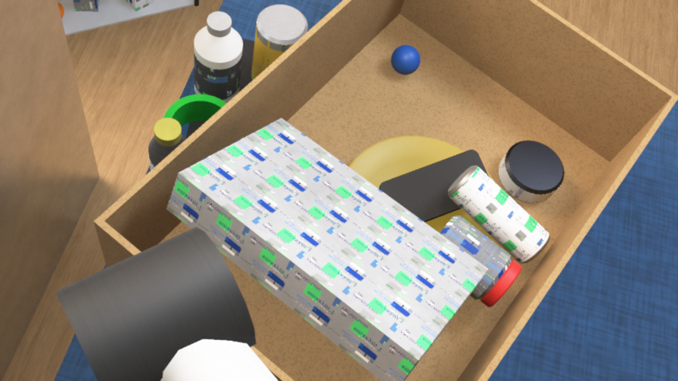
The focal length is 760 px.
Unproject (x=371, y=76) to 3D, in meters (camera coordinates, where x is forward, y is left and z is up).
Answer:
(1.105, -0.047, 0.166)

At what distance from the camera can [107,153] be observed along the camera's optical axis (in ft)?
6.599

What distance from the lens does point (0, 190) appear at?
1.390m

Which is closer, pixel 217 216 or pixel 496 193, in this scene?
pixel 217 216

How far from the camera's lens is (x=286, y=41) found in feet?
3.152

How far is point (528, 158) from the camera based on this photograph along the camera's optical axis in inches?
40.94

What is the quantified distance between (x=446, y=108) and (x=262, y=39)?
0.971ft

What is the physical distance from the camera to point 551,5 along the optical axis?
2531mm

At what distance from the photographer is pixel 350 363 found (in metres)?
0.902

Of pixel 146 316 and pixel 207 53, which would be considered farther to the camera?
pixel 207 53

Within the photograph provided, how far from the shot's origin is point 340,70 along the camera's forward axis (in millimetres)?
1102

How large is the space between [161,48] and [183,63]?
0.261 ft

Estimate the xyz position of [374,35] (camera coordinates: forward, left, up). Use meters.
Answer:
(1.130, -0.052, 0.232)

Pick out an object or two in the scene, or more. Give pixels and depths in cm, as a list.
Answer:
- bottle (218, 58): 95.3 cm
- ball (405, 60): 108.2 cm
- box (329, 246): 77.0 cm
- can (499, 215): 94.0 cm

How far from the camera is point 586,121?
1077mm

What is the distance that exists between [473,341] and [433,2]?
0.493 metres

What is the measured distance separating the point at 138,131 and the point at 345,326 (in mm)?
1466

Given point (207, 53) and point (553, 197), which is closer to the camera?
point (207, 53)
